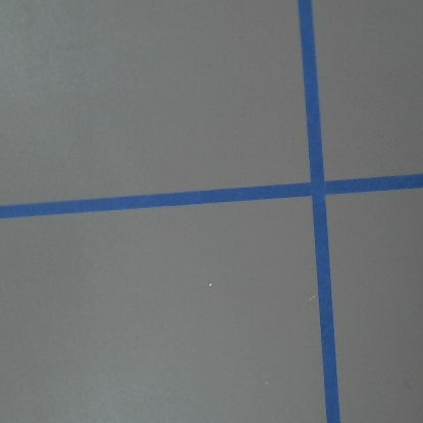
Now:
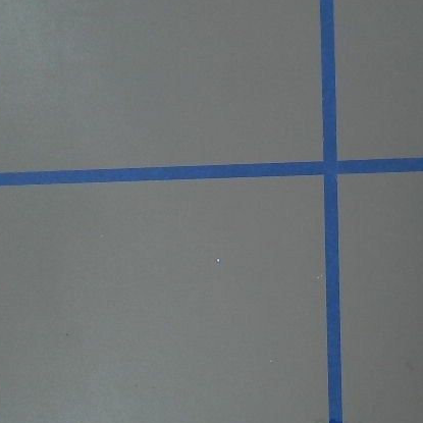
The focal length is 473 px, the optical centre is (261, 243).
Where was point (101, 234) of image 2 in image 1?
[95, 264]
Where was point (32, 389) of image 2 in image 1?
[36, 416]
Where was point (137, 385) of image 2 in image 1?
[136, 410]
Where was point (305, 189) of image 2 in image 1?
[293, 210]
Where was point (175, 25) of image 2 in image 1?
[157, 53]
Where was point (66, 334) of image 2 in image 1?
[66, 362]
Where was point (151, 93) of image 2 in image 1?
[136, 122]
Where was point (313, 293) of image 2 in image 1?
[306, 314]
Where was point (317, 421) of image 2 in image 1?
out of view
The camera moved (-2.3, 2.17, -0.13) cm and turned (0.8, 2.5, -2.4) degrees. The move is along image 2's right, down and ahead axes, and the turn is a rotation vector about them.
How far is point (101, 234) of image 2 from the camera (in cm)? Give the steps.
Match in image 1: (95, 264)
Lens distortion: small
Corrected for the turn = (95, 264) rotated by (-0.8, -2.5, 2.4) degrees = (70, 263)
Shift in x = 70 - 101 = -31 px
Pixels from centre = 70 - 261 = -191 px
Depth = (focal length · move right - pixels from centre · move ahead) / shift = (473 · (-2.3) - (-191) · (-0.13)) / (-31) = (-1087.9 - 24.83) / (-31) = -1112.73 / (-31) = 35.9 cm
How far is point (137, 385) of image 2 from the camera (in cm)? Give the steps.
Match in image 1: (136, 410)
Lens distortion: small
Corrected for the turn = (136, 410) rotated by (-0.8, -2.5, 2.4) degrees = (106, 414)
Shift in x = 106 - 137 = -31 px
Pixels from centre = 106 - 261 = -155 px
Depth = (focal length · move right - pixels from centre · move ahead) / shift = (473 · (-2.3) - (-155) · (-0.13)) / (-31) = (-1087.9 - 20.15) / (-31) = -1108.05 / (-31) = 35.7 cm
